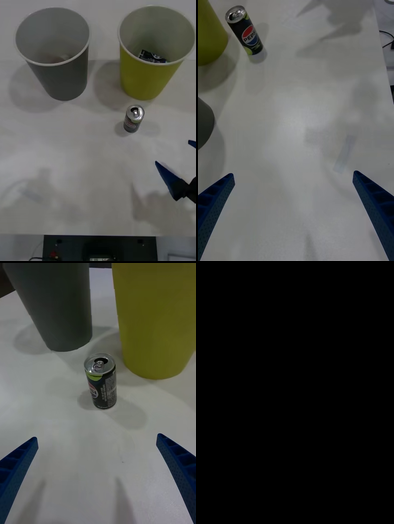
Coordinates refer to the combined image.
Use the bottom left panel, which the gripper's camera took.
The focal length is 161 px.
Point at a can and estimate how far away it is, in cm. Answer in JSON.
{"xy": [101, 381], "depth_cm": 26.2}
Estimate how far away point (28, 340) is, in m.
0.540
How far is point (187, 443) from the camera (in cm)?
26.5
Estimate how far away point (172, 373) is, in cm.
34.8
